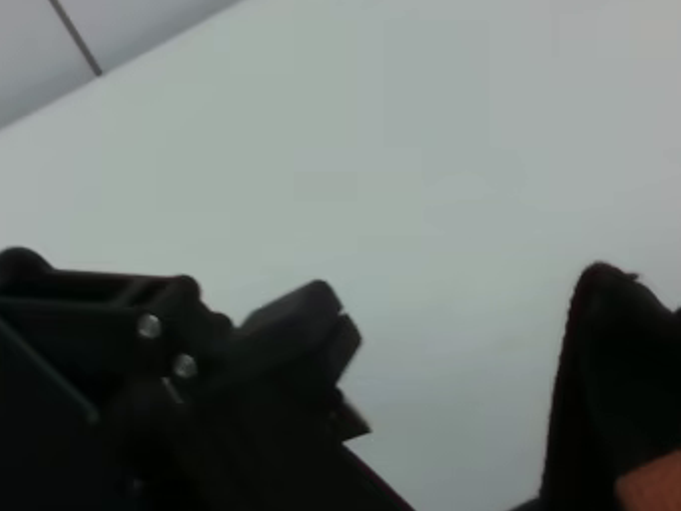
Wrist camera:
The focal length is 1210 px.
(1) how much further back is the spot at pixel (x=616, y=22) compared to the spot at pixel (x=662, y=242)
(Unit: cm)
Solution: 9
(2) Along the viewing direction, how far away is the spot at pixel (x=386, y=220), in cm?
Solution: 49
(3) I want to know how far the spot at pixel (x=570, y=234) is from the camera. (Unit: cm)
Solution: 45
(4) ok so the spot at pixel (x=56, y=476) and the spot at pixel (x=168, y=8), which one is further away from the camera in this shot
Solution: spot at pixel (x=168, y=8)
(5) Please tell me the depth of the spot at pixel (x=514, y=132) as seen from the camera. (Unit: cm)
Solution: 50
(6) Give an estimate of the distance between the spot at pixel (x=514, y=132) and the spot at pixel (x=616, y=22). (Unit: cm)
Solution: 7
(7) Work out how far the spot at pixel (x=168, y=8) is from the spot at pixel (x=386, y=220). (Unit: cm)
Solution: 21
